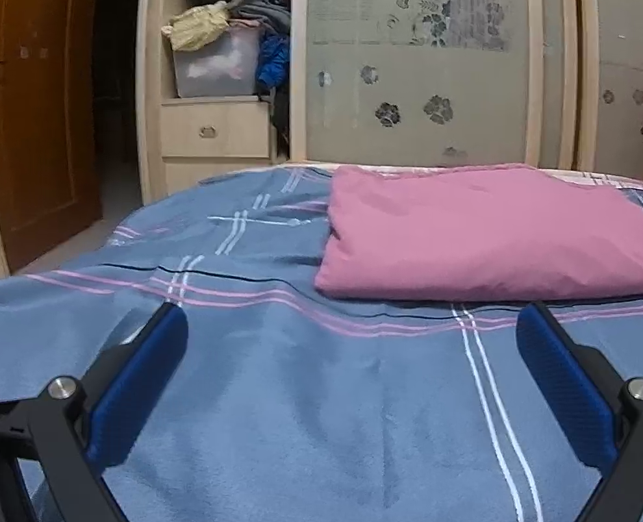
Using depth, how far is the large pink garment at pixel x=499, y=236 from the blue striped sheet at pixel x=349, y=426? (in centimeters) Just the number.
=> 30.3
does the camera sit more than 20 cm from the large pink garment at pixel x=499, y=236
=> Yes.
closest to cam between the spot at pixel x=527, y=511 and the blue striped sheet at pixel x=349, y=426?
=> spot at pixel x=527, y=511
